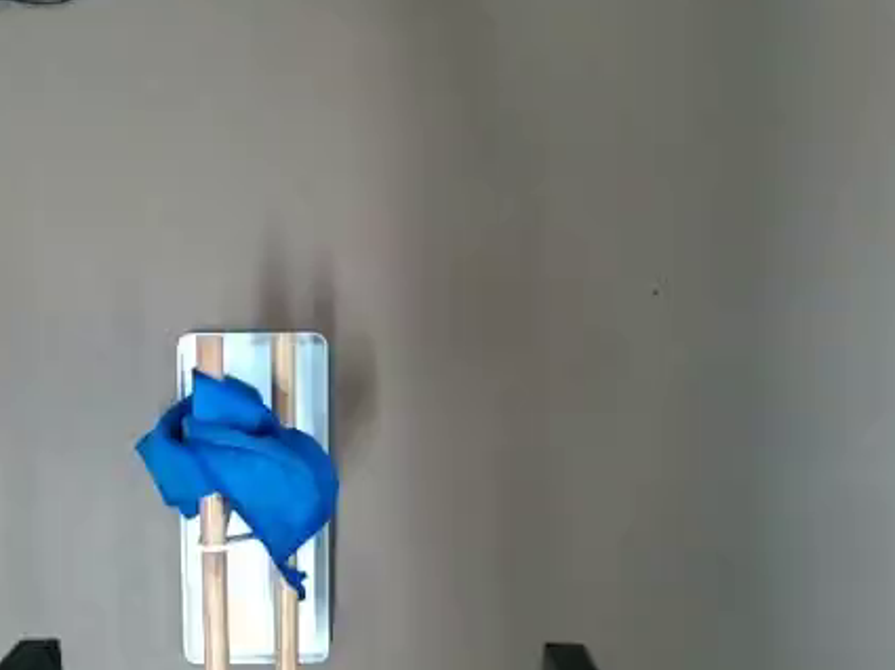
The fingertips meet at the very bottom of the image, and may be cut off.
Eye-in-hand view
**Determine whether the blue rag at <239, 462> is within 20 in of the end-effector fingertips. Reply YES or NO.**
YES.

